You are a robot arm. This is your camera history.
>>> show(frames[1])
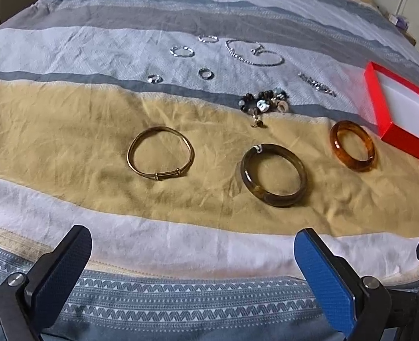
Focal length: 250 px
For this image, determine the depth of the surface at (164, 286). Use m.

The depth is 0.176 m.

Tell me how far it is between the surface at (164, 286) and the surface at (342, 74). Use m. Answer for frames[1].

It comes to 0.467 m.

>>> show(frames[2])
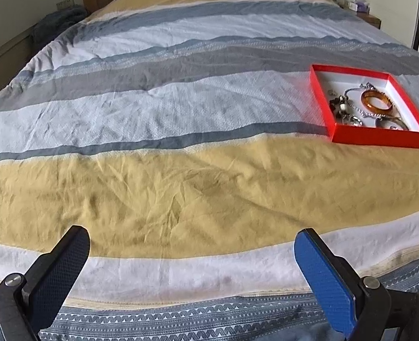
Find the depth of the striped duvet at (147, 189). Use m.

Close to 0.310 m.

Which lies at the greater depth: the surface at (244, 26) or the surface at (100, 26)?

The surface at (100, 26) is the farther one.

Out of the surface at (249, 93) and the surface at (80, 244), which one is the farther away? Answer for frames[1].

The surface at (249, 93), I'd say.

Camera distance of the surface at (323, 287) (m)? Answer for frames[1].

Maybe 0.080 m.

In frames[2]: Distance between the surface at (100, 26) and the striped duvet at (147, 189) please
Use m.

I'd say 1.178 m.

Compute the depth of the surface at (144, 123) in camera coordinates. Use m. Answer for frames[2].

Roughly 0.406 m from the viewpoint.

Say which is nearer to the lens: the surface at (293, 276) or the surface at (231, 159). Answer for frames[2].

Closer: the surface at (293, 276)

